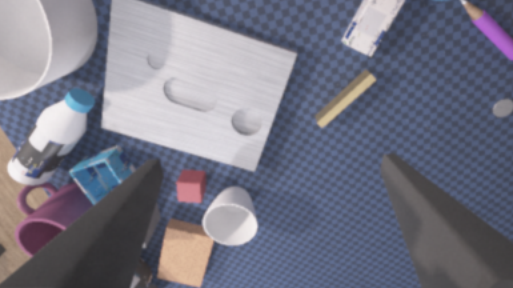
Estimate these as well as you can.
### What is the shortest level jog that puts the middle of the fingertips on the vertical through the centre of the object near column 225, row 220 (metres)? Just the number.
0.235

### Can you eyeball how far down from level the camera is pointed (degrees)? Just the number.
61

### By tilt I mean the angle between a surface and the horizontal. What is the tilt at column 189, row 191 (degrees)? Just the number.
1

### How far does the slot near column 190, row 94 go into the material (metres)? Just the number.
0.005

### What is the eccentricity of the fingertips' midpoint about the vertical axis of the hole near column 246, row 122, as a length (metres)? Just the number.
0.095

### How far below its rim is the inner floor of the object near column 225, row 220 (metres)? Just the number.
0.053

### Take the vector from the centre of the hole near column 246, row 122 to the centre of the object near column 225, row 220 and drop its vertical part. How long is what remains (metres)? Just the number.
0.142

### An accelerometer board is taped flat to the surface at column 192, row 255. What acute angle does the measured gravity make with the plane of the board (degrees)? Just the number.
90

